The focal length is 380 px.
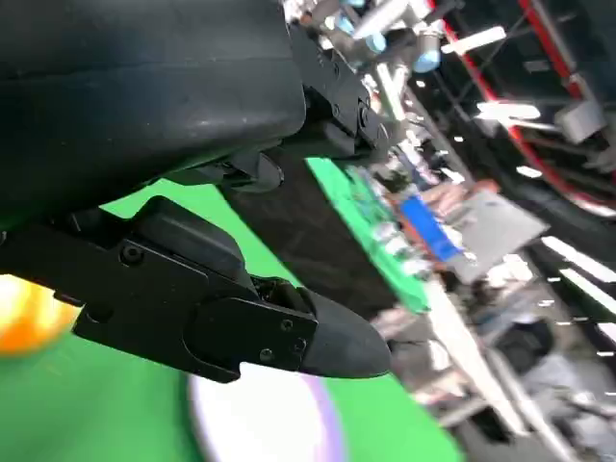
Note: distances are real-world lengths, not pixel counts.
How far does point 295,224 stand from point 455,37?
5819 millimetres

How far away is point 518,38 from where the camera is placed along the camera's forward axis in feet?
15.031

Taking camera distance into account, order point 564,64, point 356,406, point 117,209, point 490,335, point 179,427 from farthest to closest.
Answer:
point 564,64 > point 490,335 > point 356,406 > point 117,209 > point 179,427

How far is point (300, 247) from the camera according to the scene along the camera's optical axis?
3.725ft

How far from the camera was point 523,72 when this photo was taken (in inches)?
193.52

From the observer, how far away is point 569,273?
5061mm

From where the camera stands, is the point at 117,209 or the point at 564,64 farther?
the point at 564,64

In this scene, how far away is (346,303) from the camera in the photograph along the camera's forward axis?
118.4 cm

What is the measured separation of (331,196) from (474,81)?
19.310 feet

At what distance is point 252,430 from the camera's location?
0.330m

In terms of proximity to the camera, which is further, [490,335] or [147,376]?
[490,335]

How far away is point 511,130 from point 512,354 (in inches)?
156.31

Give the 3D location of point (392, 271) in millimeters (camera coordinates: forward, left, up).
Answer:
(1142, -237, -119)

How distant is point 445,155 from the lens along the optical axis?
20.899 ft

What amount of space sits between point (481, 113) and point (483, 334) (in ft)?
13.930

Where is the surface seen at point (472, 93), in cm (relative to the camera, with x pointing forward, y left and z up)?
(604.3, -254.9, 223.3)

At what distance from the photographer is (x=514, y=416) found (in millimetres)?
1433
